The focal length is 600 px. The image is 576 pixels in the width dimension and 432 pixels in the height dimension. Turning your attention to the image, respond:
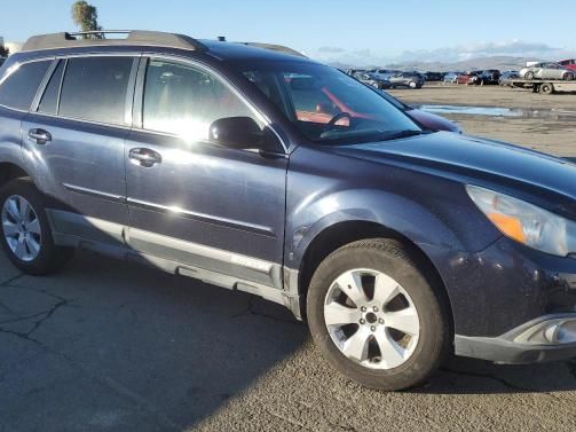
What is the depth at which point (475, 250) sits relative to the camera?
109 inches

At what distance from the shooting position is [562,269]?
271cm

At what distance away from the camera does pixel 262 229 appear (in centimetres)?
341

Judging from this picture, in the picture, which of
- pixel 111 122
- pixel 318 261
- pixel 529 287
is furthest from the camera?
pixel 111 122

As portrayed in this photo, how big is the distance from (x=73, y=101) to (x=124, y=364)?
2.07 metres

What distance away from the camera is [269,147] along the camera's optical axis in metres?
3.39

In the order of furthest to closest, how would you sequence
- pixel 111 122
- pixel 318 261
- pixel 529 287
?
pixel 111 122
pixel 318 261
pixel 529 287

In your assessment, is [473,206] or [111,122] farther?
[111,122]

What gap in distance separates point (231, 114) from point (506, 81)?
49259 mm

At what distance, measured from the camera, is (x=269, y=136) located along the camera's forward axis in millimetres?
3419

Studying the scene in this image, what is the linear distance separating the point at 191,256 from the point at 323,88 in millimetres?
1503

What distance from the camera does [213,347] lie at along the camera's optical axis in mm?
3629

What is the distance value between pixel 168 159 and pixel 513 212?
2.07 meters

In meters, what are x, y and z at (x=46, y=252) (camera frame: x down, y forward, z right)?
(0.28, 4.67, -1.86)

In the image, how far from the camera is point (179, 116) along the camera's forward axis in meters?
3.85

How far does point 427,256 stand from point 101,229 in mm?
2422

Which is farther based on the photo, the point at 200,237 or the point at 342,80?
the point at 342,80

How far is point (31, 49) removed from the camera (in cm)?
491

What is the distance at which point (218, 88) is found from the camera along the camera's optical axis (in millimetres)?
3722

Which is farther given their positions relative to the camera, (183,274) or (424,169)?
(183,274)

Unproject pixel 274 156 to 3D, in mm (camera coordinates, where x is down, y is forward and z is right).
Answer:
(-333, 3374, -76)

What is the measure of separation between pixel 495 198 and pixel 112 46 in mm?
2931

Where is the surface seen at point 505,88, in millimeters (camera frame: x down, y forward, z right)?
(-10413, 48996, 17835)
